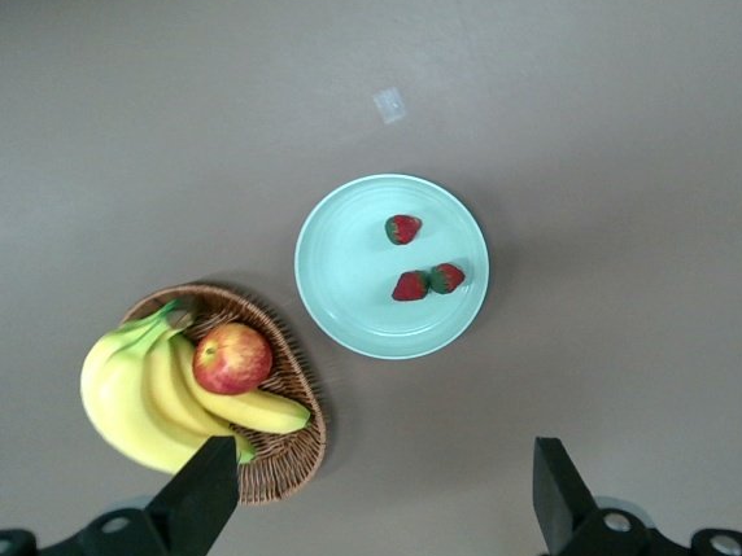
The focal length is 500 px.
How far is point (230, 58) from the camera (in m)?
0.49
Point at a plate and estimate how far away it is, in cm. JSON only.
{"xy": [343, 278], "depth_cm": 53.8}
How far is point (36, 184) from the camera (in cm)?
53.8
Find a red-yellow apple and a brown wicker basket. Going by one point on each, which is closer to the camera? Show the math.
Red-yellow apple: at (232, 359), depth ≈ 50.4 cm
Brown wicker basket: at (289, 459), depth ≈ 59.3 cm
Comparison: 50.4 < 59.3
Answer: red-yellow apple
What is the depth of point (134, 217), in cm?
54.1
